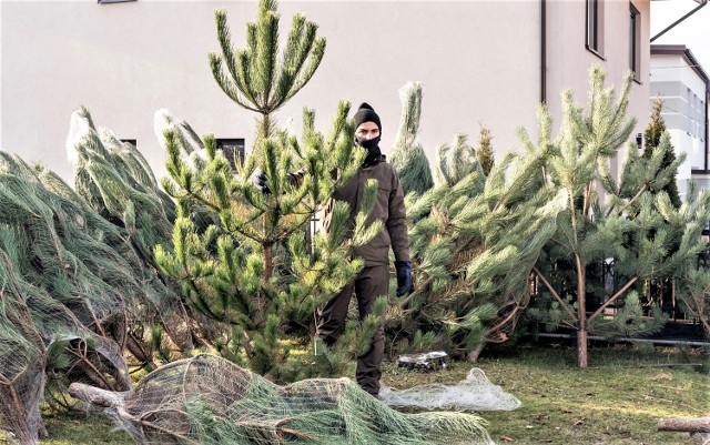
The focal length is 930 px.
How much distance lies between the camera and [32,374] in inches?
194

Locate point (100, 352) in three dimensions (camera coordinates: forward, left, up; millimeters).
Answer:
(5414, 1485, -757)

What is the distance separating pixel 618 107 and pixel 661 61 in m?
27.2

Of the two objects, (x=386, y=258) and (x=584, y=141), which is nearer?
(x=386, y=258)

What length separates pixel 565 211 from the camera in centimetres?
779

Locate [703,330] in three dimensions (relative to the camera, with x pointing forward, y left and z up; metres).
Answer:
(8.25, -3.10, -0.96)

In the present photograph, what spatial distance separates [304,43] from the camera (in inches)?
211

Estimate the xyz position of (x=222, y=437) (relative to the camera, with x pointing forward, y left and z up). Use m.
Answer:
(4.24, 0.61, -0.98)

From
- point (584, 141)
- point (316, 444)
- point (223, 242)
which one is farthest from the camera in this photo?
point (584, 141)

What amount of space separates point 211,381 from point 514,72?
33.1 ft

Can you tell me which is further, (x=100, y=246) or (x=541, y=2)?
(x=541, y=2)

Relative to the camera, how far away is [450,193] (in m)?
7.10

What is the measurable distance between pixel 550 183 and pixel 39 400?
184 inches

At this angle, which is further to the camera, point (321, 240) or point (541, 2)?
point (541, 2)

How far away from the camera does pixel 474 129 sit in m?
14.0

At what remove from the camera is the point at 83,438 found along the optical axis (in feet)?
17.3

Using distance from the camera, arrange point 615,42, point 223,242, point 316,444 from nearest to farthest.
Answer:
point 316,444 → point 223,242 → point 615,42

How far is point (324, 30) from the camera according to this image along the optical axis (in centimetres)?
1473

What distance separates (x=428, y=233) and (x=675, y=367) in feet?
8.82

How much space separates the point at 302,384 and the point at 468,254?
2.91 meters

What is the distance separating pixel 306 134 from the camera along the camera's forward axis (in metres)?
5.30

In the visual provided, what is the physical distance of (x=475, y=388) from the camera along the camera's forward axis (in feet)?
20.7

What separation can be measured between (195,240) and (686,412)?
3.55 metres
